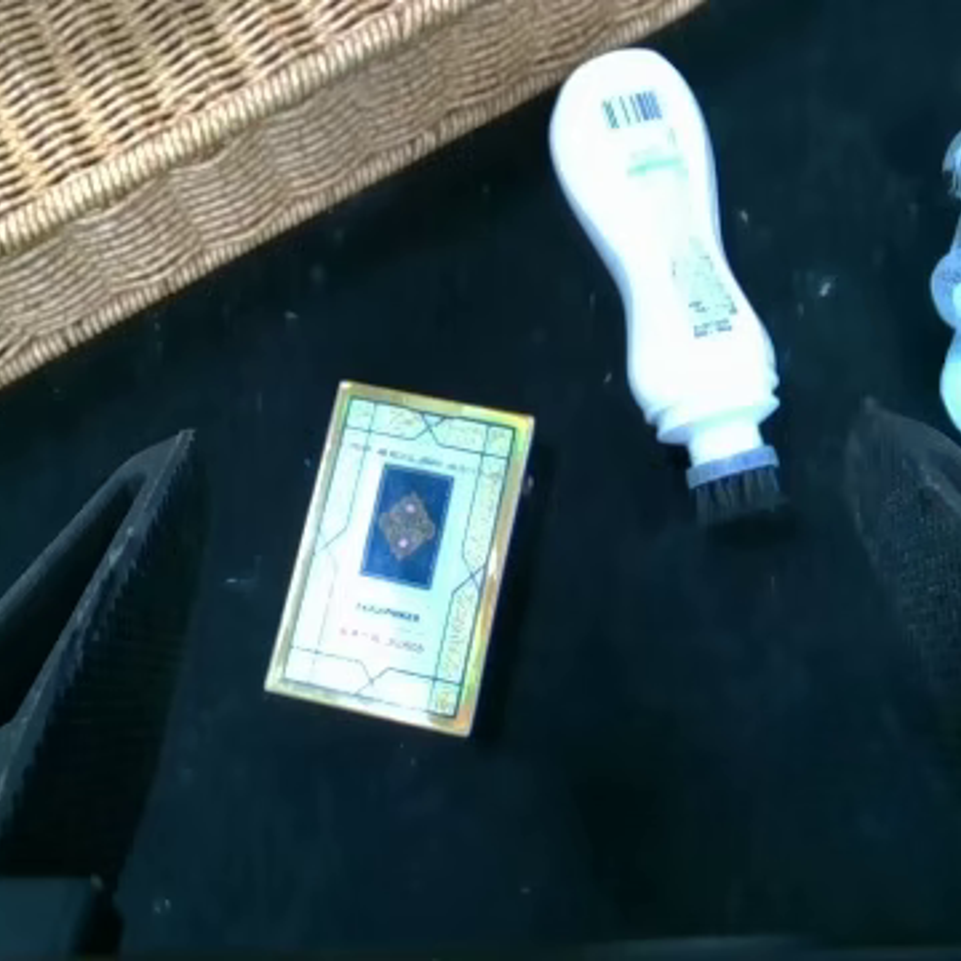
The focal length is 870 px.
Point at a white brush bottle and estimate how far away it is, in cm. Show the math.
Pixel: (631, 148)
Edges: (603, 58), (741, 515)
Apparent span = sqrt((741 - 603)^2 + (515 - 58)^2) = 477 px
True span ≈ 14.7 cm
Distance from the camera = focal length * true span / apparent span = 870 * 14.7 / 477 = 26.8 cm
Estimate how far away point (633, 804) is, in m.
0.253
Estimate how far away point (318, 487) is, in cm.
26.1
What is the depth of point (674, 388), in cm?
24.9
